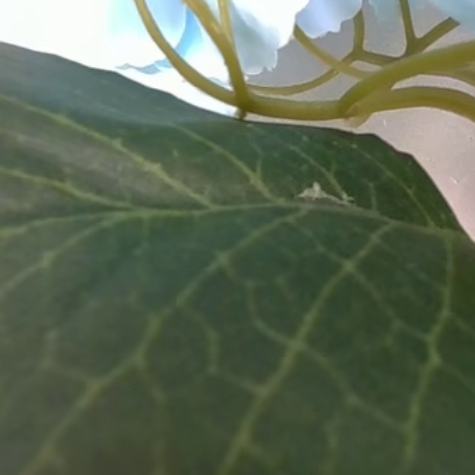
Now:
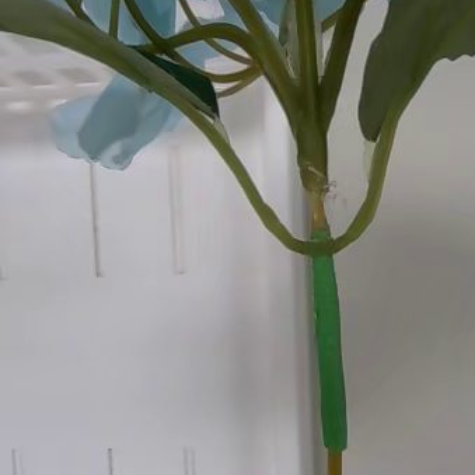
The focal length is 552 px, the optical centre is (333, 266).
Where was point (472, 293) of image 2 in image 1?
out of view
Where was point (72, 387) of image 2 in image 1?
out of view
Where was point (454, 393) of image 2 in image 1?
out of view
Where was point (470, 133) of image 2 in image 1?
out of view
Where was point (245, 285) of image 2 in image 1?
out of view
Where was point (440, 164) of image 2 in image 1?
out of view
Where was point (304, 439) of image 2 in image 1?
out of view
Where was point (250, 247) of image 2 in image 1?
out of view
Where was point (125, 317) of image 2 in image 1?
out of view
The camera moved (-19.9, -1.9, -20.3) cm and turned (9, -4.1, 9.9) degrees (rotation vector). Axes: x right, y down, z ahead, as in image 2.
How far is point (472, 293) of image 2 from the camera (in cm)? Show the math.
In image 1: out of view, so can't triangulate
Depth by eye: about 32.1 cm
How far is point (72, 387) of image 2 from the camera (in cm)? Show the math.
In image 1: out of view, so can't triangulate
Depth by eye: about 32.8 cm
